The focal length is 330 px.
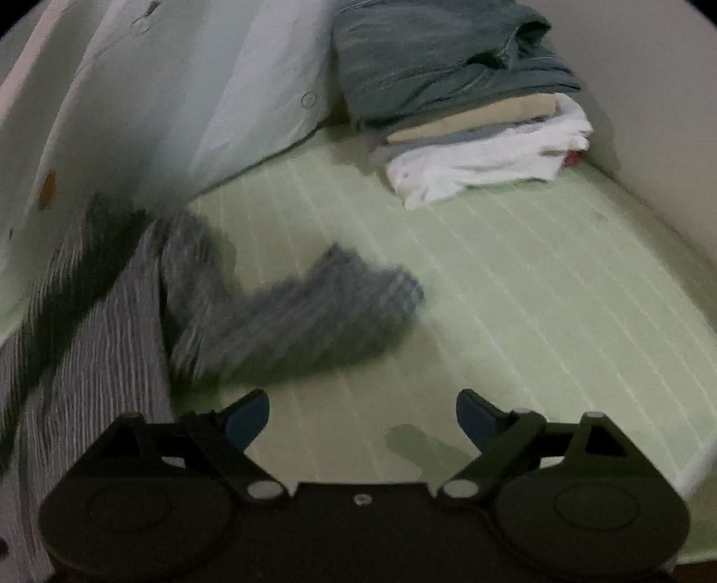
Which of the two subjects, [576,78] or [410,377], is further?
[576,78]

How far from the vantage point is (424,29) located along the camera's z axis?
0.790 feet

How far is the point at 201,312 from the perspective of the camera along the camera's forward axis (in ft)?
0.889

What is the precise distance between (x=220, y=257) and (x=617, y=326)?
0.413 m

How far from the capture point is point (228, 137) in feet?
1.419

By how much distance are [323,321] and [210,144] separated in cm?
39.0

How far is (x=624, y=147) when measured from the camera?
1.023ft

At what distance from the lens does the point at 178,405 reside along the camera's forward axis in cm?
24.8

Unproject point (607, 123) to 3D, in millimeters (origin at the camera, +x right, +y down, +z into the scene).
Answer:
(338, -266, 317)

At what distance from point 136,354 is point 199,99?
367 mm

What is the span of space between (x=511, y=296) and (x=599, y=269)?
108 mm

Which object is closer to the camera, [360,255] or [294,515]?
[294,515]

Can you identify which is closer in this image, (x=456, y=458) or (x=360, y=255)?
(x=456, y=458)

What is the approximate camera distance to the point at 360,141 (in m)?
0.483

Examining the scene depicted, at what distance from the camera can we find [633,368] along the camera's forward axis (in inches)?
8.06

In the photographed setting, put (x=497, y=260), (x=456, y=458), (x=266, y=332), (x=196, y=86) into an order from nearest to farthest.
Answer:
(x=456, y=458), (x=266, y=332), (x=497, y=260), (x=196, y=86)

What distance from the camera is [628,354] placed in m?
0.213

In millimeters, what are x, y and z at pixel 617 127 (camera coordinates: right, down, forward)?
(345, -257, 306)

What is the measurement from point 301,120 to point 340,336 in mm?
400

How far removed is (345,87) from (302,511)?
35.3 centimetres

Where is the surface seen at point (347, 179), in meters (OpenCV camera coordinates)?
(-0.025, -0.177, 0.413)

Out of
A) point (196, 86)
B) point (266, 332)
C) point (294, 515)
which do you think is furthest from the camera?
point (196, 86)

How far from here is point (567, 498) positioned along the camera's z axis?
4.7cm
